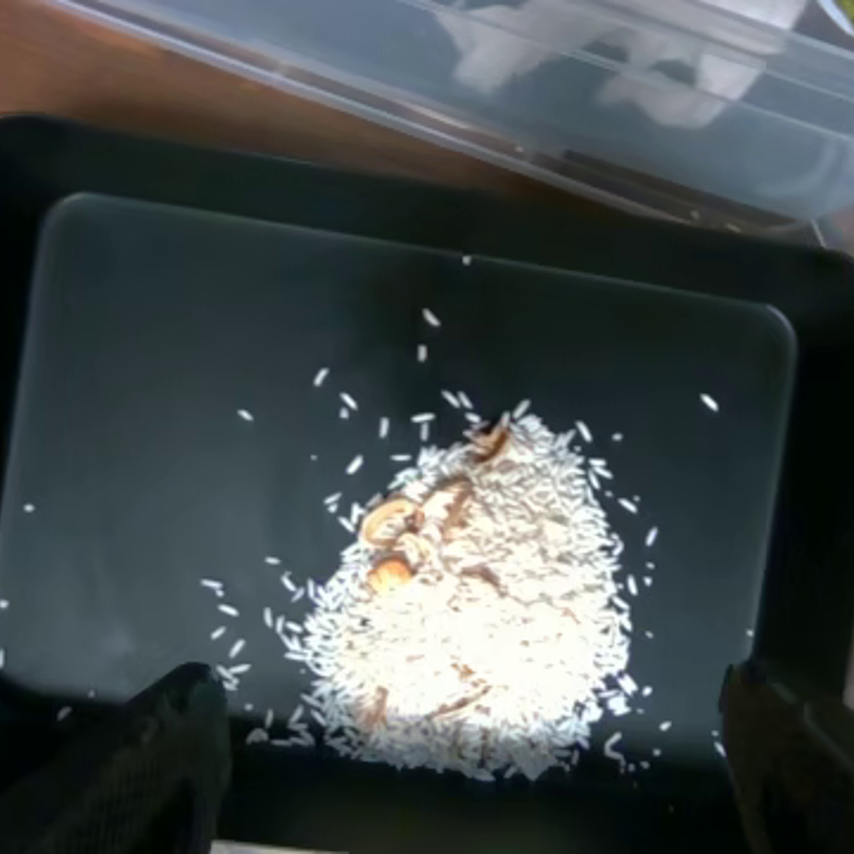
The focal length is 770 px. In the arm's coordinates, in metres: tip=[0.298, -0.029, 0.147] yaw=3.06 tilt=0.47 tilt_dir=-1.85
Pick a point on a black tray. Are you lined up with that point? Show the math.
Black tray: at (155, 273)
Spot straight below the gripper: (415, 538)
Offset right in the picture: about -0.083 m
Offset up in the picture: about 0.083 m
Picture right, in the arm's axes = (cos(yaw), sin(yaw)) = (cos(3.06), sin(3.06)) = (-0.997, 0.082)
Picture up, in the arm's axes = (-sin(yaw), cos(yaw)) = (-0.082, -0.997)
Move = offset right * picture right + offset up * picture up = -0.083 * (-0.997, 0.082) + 0.083 * (-0.082, -0.997) = (0.076, -0.090) m
New position = tip + move = (0.298, -0.029) + (0.076, -0.090) = (0.374, -0.119) m
Distance to move = sqrt(0.076^2 + (-0.090)^2) = 0.118 m
Lined up (within 0.02 m)? 0.118 >= 0.02, so no
